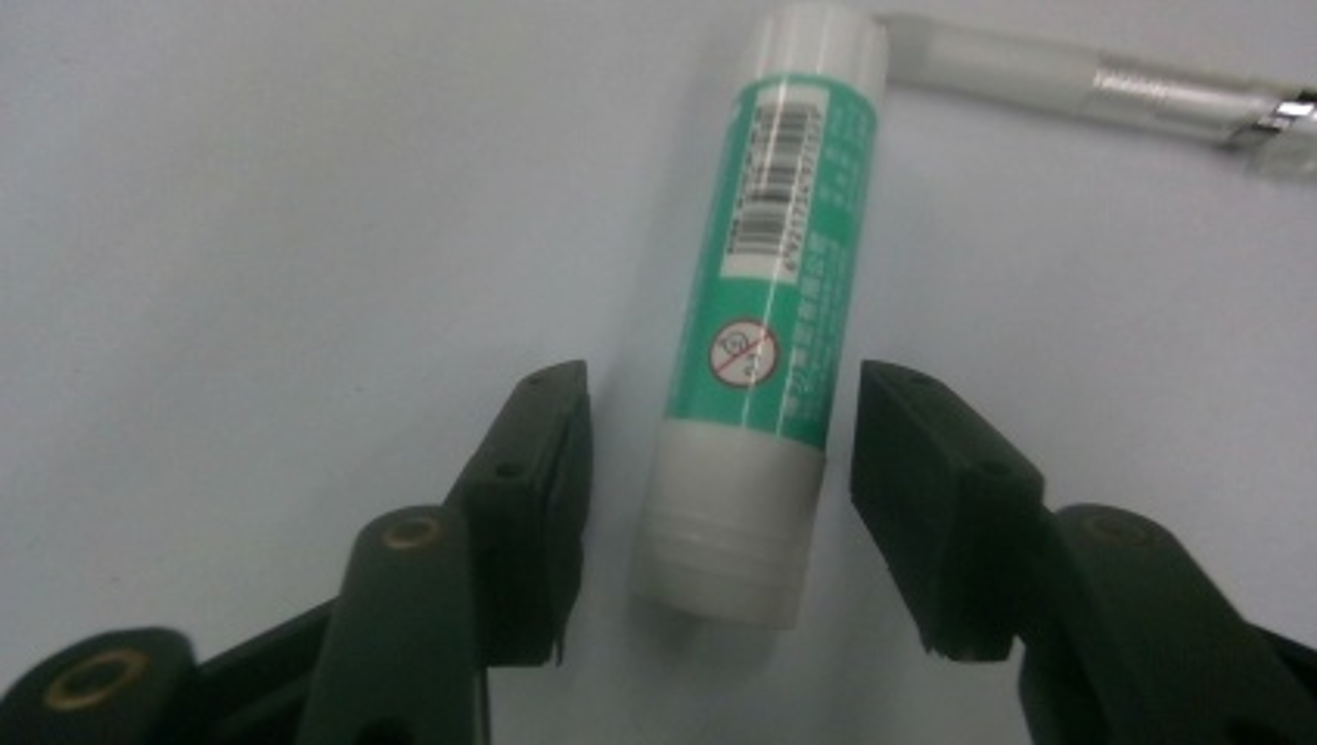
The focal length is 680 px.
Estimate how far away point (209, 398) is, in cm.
11.6
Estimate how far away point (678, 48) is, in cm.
13.1
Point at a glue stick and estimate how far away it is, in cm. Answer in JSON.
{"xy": [719, 560], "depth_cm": 9.0}
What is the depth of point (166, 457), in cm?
11.4
